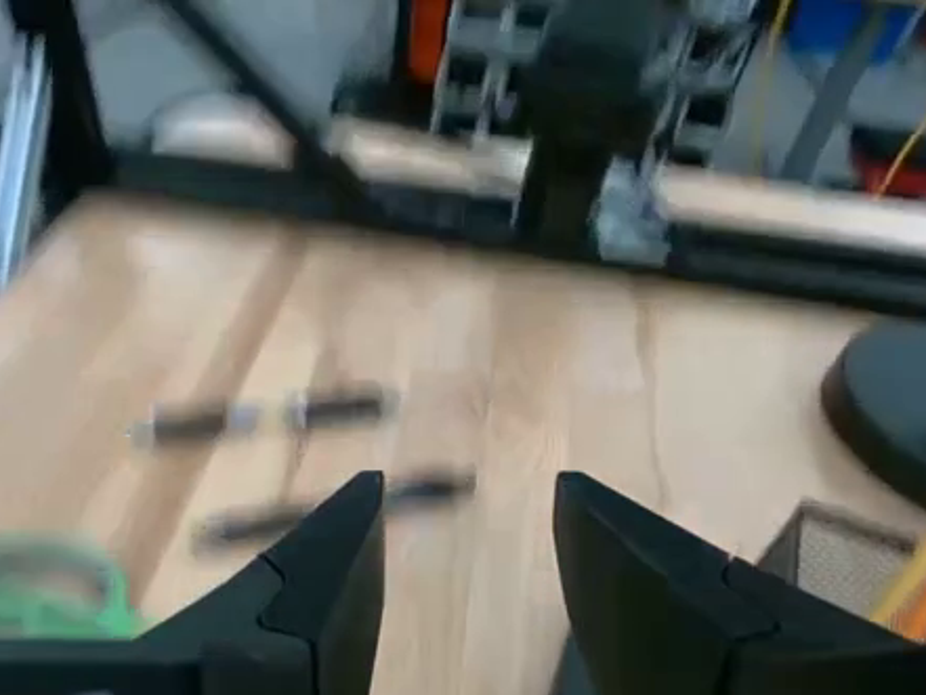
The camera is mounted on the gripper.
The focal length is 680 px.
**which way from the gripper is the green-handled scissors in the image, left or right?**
left

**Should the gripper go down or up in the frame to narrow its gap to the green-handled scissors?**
down

